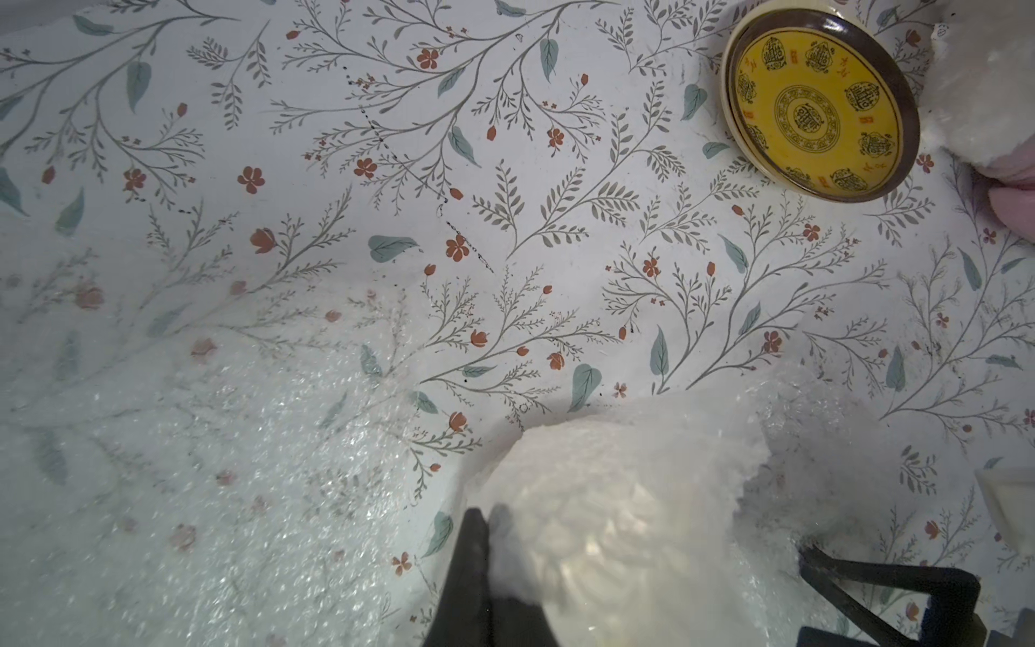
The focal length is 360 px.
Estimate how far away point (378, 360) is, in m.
0.234
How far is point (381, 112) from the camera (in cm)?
24.9
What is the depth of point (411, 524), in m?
0.226
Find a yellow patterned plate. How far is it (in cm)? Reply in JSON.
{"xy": [817, 97], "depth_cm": 27.9}
